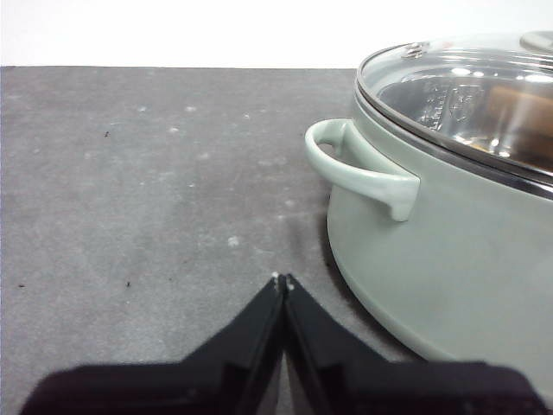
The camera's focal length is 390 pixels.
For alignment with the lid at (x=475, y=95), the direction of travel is right.
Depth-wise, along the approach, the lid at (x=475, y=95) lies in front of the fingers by 0.224 m.
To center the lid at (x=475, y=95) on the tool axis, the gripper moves 0.160 m right and 0.045 m up.
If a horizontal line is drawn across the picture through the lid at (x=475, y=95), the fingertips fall below it.
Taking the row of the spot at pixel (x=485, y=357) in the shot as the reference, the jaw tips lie above it.
